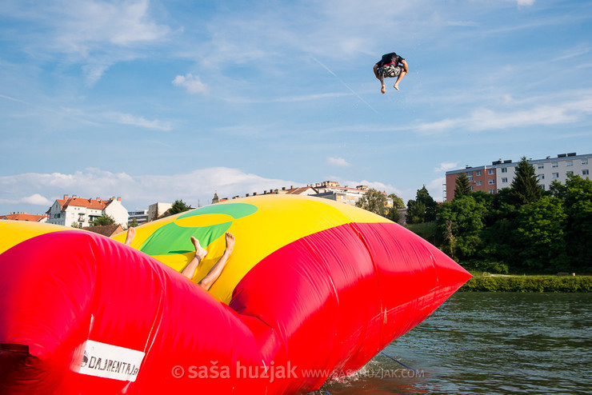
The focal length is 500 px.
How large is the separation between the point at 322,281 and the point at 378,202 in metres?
69.1

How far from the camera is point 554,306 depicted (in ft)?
71.6

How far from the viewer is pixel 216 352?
14.0 ft

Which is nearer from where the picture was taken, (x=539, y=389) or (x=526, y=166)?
(x=539, y=389)

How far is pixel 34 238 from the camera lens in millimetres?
3809

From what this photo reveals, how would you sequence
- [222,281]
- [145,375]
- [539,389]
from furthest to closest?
1. [539,389]
2. [222,281]
3. [145,375]

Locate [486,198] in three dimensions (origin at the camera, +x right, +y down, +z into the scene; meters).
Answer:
(22.91, 0.14, 60.19)

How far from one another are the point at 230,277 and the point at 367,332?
220 cm

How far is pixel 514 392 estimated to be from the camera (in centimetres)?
780

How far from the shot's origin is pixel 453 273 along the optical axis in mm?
8766

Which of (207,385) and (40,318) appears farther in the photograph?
(207,385)

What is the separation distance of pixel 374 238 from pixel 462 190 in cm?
5849

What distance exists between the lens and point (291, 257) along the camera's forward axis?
19.0 ft

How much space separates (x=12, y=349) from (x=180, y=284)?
1397 mm

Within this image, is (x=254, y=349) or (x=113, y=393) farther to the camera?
(x=254, y=349)

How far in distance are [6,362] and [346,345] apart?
157 inches

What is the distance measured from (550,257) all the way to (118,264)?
1989 inches

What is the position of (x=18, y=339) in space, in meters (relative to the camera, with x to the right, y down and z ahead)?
(-1.75, 0.89, 3.13)

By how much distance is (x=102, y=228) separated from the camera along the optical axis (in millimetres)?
64125

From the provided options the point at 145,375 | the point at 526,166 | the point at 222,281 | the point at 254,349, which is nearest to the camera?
the point at 145,375

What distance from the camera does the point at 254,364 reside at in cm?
457

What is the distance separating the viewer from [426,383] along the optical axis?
27.6 feet

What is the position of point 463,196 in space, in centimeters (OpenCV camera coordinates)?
(1969, -14, 5862)
